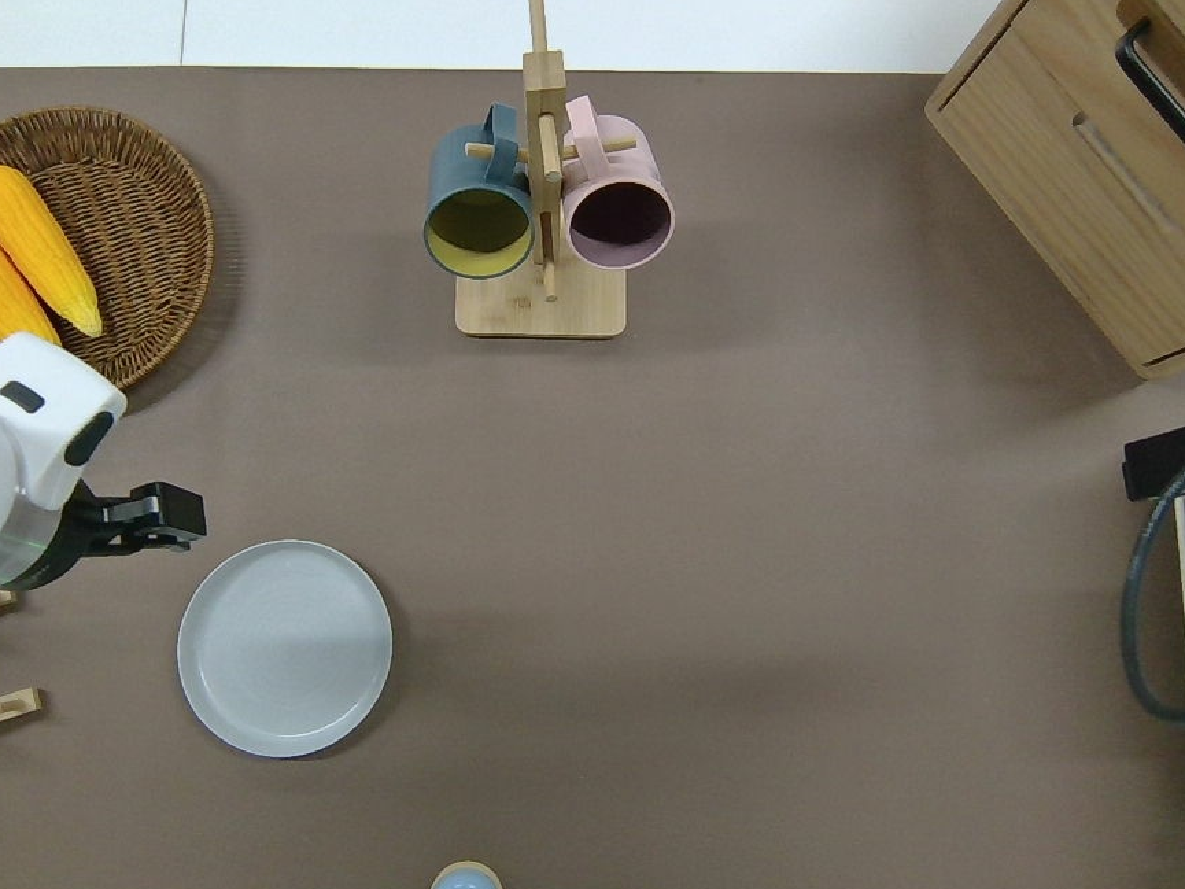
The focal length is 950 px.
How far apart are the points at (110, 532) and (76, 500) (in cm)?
4.6
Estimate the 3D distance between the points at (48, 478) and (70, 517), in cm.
5.6
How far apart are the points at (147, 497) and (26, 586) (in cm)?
7.6
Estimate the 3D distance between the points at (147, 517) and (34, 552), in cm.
8.3
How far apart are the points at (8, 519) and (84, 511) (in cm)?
8.4
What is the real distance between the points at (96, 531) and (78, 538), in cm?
1.7
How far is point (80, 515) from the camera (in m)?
0.510
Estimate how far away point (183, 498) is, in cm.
57.7
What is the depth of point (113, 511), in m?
0.548
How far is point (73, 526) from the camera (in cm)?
50.4
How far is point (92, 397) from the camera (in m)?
0.469
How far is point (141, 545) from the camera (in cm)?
57.8
